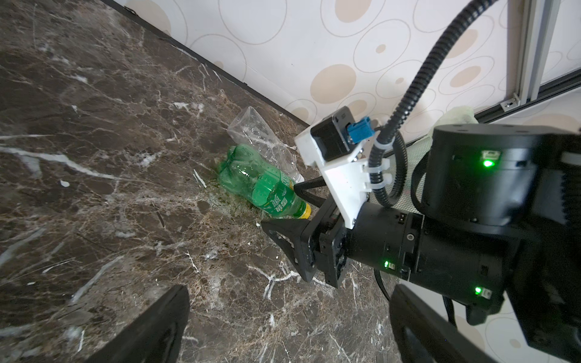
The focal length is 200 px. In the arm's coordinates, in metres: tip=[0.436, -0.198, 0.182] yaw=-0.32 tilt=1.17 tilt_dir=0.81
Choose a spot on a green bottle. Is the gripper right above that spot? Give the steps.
Green bottle: at (249, 177)
Going straight down, the gripper lands at: (160, 303)
Gap right in the picture ≈ 0.051 m
Gap up in the picture ≈ 0.133 m
Picture right, in the arm's axes = (cos(yaw), sin(yaw)) = (cos(-0.32), sin(-0.32)) = (0.949, -0.315)
Picture up, in the arm's axes = (-sin(yaw), cos(yaw)) = (0.315, 0.949)
Move = gap right · picture right + gap up · picture up = 0.051 · (0.949, -0.315) + 0.133 · (0.315, 0.949) = (0.090, 0.110) m
Target = tip + move = (0.436, -0.198) + (0.090, 0.110) = (0.526, -0.088) m
Distance to move = √(0.090² + 0.110²) = 0.142 m
Lined up (within 0.02 m)? 0.142 ≥ 0.02, so no
